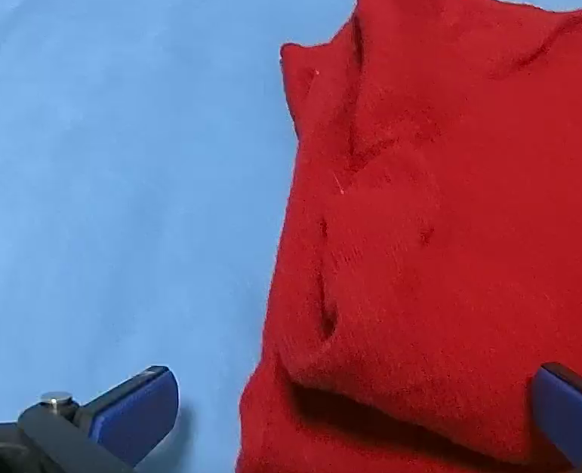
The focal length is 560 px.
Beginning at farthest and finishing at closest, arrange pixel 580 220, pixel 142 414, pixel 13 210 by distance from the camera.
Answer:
pixel 13 210, pixel 580 220, pixel 142 414

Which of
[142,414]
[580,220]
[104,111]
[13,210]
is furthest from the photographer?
[104,111]

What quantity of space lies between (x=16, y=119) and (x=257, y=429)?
0.652 ft

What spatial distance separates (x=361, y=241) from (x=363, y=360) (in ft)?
0.141

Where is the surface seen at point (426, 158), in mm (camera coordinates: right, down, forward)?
(52, -30, 209)

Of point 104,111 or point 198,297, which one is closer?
point 198,297

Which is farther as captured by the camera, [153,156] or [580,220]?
[153,156]

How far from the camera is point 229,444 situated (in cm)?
17.5

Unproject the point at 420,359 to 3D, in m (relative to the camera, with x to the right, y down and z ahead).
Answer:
(0.036, 0.034, 0.149)

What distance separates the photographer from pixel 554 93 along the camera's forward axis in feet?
0.786

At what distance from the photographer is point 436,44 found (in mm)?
256

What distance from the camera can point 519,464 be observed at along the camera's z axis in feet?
0.491

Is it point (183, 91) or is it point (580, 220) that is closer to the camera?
point (580, 220)

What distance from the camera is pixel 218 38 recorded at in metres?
0.298

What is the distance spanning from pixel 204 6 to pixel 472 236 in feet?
0.740

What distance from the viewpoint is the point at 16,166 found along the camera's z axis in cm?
24.2

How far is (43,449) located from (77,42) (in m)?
0.275

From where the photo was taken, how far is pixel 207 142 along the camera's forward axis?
0.822ft

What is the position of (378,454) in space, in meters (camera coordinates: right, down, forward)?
(0.026, 0.069, 0.165)

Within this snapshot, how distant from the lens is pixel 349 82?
25.1cm

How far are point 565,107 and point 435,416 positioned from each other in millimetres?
164

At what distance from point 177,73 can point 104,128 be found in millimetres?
50

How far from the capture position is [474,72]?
9.80 inches
